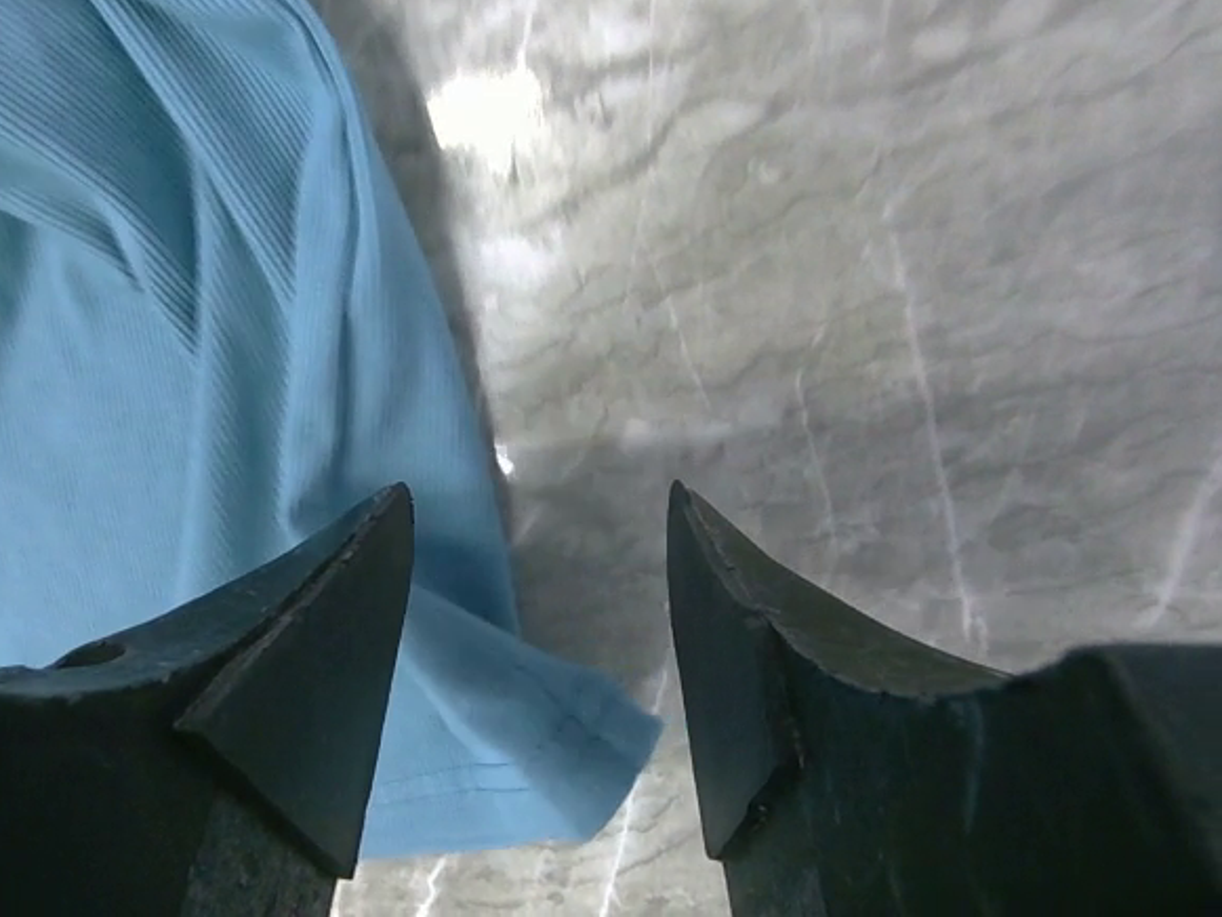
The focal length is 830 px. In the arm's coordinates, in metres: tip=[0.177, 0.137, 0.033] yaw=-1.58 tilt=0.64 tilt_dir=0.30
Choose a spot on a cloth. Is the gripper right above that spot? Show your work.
Cloth: pixel (163, 339)
Where the gripper would land: (573, 460)
Gap right in the image ≈ -0.095 m
Gap up in the image ≈ 0.023 m
Image right, in the arm's axes = (cos(yaw), sin(yaw)) = (cos(-1.58), sin(-1.58)) = (-0.009, -1.000)
Image up, in the arm's axes = (-sin(yaw), cos(yaw)) = (1.000, -0.009)
Move = gap right × image right + gap up × image up = -0.095 × (-0.009, -1.000) + 0.023 × (1.000, -0.009) = (0.024, 0.095) m
Goal = tip + move = (0.177, 0.137) + (0.024, 0.095) = (0.201, 0.232) m
Length of the move = √(0.024² + 0.095²) = 0.098 m
Lined up (within 0.02 m)? 0.098 ≥ 0.02, so no
